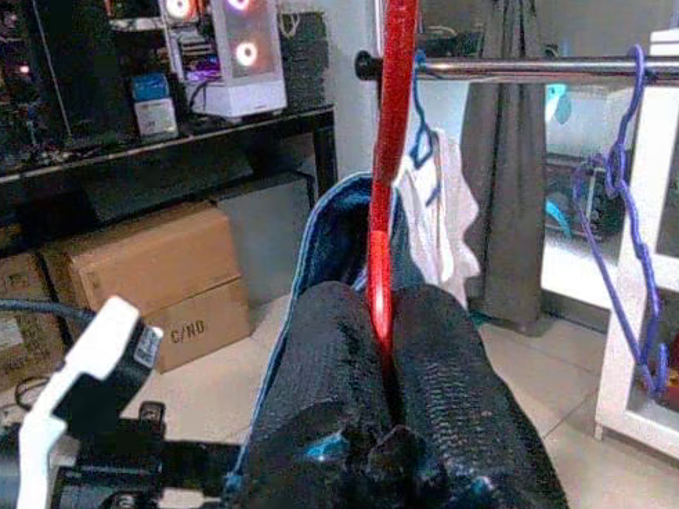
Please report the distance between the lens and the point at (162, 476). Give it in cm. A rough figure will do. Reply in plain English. The z-distance from the camera to the point at (162, 476) is 24 cm.
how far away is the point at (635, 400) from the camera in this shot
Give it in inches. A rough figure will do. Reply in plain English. The point at (635, 400) sits 48 in from the camera.
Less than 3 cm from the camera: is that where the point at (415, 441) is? no
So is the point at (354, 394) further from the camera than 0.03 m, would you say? yes
